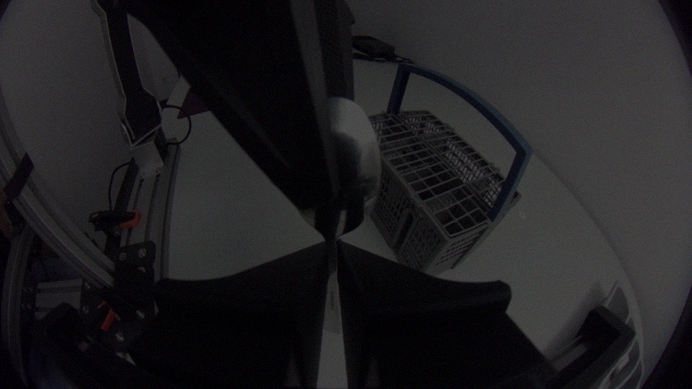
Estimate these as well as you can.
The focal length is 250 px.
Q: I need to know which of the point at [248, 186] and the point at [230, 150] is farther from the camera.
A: The point at [230, 150].
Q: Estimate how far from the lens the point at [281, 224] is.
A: 35.8 centimeters.
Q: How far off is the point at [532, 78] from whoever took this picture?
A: 47.7 centimeters.
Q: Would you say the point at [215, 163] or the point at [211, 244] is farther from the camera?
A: The point at [215, 163].
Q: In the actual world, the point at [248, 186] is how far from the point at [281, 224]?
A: 10.5 centimeters.
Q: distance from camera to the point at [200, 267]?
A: 29.5 centimeters.
